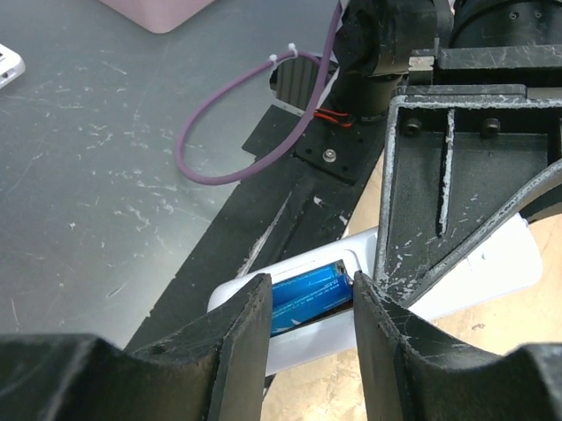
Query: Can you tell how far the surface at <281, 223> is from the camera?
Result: 352 mm
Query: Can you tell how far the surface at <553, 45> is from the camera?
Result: 133 mm
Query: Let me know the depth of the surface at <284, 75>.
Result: 430 mm
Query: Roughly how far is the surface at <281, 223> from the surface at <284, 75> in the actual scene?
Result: 180 mm
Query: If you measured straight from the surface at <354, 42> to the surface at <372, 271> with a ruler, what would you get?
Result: 227 mm
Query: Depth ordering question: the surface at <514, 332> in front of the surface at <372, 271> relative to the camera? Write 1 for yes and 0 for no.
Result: 0
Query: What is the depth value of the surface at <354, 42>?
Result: 310 mm
